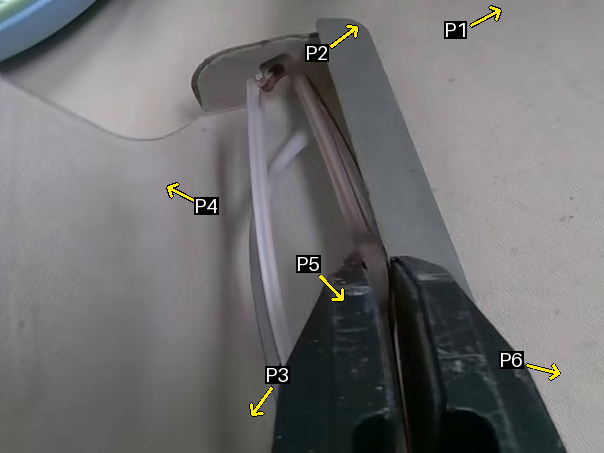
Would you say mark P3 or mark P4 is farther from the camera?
mark P4

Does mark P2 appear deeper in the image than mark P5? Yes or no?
Yes.

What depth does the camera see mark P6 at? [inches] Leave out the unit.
4.9

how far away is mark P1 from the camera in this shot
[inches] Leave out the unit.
6.6

